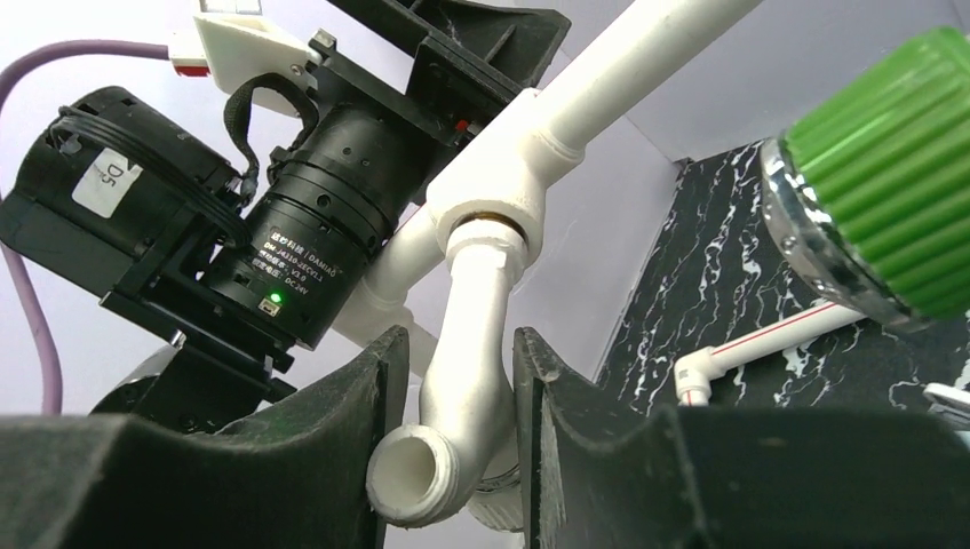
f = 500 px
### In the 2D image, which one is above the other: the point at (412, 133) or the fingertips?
the point at (412, 133)

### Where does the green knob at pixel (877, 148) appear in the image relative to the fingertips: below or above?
above

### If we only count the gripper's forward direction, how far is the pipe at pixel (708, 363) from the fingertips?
17.8 cm

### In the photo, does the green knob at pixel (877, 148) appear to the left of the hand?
no

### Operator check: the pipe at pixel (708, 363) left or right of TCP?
right

